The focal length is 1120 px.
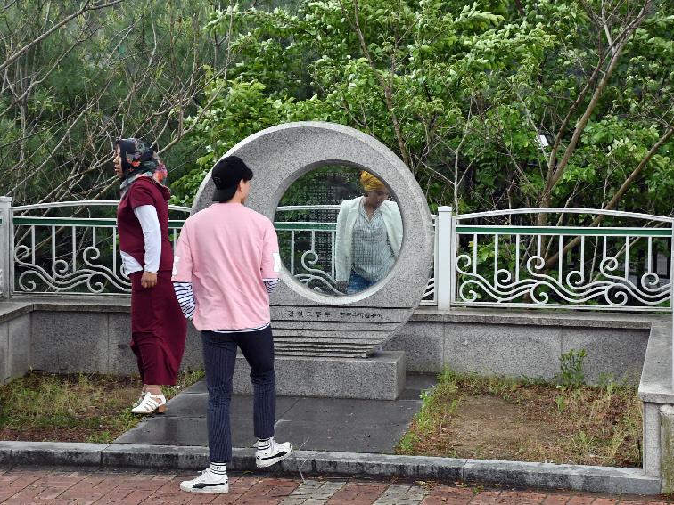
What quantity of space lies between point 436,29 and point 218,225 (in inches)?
189

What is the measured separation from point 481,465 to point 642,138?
4.64 metres

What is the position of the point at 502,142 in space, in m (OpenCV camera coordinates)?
(1.52, -1.01, 10.37)

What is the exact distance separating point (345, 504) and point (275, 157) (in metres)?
2.95

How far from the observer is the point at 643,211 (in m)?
11.1

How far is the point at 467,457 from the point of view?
6.63 meters

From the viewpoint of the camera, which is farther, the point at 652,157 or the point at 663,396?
the point at 652,157

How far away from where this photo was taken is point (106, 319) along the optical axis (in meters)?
9.13

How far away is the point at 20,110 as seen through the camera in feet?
36.8

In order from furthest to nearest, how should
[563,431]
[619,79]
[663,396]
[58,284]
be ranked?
[619,79] → [58,284] → [563,431] → [663,396]

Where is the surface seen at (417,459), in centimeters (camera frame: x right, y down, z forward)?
(46, 119, 648)

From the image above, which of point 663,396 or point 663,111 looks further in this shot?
point 663,111

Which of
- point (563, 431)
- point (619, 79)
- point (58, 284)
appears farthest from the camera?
point (619, 79)

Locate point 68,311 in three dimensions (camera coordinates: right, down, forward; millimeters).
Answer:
(-2194, 480, 9141)

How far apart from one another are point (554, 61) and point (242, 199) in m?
5.99

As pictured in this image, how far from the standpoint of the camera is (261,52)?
11.5 m

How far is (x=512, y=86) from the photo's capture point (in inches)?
401

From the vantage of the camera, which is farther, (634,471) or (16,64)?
(16,64)

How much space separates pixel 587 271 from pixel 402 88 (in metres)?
2.69

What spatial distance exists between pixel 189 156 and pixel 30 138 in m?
1.97

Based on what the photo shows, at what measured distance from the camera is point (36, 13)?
9.33 meters

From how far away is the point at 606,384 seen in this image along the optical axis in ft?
27.5

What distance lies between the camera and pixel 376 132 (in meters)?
10.7
